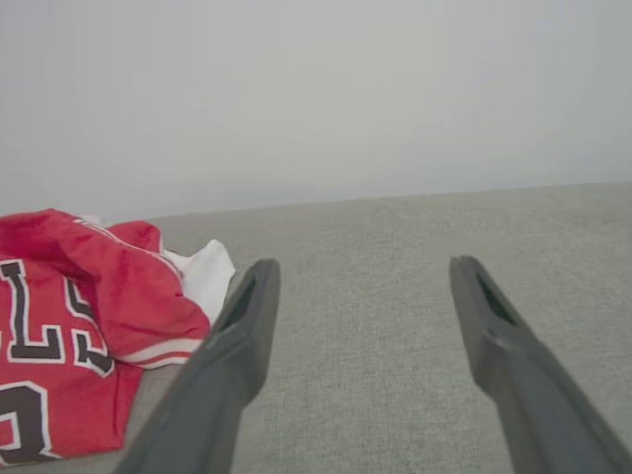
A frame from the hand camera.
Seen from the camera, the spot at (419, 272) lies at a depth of 0.332 m.
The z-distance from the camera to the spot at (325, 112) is 0.573 m.
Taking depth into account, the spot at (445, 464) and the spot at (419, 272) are 0.150 m apart.
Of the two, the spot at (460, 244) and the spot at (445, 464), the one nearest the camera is the spot at (445, 464).
